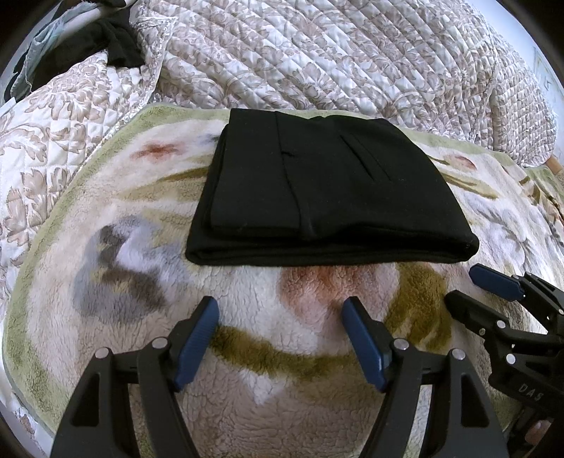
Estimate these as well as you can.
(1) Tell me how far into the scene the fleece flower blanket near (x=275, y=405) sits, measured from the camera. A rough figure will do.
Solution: 0.08 m.
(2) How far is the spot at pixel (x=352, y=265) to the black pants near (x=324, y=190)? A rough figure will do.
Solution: 0.05 m.
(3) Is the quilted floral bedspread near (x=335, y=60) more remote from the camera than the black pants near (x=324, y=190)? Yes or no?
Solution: Yes.
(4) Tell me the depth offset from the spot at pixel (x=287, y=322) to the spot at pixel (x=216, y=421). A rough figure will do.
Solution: -0.04 m.
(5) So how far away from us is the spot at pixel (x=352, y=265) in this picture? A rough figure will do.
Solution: 0.13 m.
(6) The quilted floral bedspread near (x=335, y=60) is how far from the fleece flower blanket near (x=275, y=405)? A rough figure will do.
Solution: 0.48 m.
